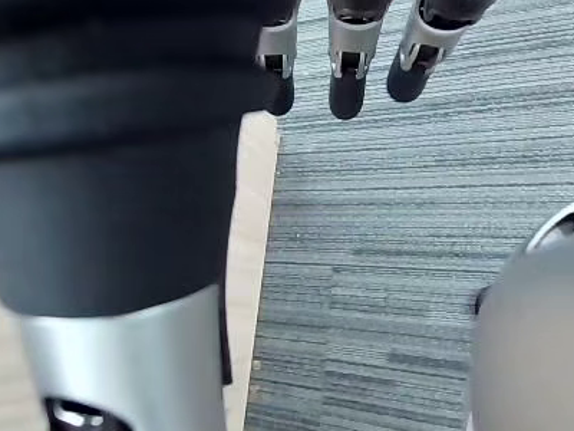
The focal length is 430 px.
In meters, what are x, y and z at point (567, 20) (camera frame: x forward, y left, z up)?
(0.595, -0.384, 0.266)

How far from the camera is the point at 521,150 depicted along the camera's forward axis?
57.7cm

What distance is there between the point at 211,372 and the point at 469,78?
66.5 centimetres

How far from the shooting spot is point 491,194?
578mm

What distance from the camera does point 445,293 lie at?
1.865ft

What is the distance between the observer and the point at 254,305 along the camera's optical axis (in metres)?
0.659

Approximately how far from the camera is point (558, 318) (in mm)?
155

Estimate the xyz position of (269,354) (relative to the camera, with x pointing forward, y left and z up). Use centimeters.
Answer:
(64.4, 2.8, -20.9)

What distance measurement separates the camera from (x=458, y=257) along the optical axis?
574 millimetres

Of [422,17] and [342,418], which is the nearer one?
[422,17]

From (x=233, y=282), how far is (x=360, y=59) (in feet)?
1.620

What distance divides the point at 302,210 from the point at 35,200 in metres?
0.631

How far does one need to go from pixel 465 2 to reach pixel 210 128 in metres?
0.086

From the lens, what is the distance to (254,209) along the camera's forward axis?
65.2cm

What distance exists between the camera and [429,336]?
0.561 meters

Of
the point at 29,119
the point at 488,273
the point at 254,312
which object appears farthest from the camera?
the point at 254,312

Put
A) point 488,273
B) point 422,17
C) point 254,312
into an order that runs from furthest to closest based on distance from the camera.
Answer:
point 254,312 → point 488,273 → point 422,17

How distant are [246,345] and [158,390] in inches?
23.97

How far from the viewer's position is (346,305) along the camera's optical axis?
2.018ft

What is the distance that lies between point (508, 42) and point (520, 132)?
0.140 meters

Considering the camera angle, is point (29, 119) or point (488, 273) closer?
point (29, 119)

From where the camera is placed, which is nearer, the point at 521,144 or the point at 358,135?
the point at 521,144

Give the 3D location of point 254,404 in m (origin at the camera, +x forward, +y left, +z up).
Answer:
(0.635, 0.049, -0.281)
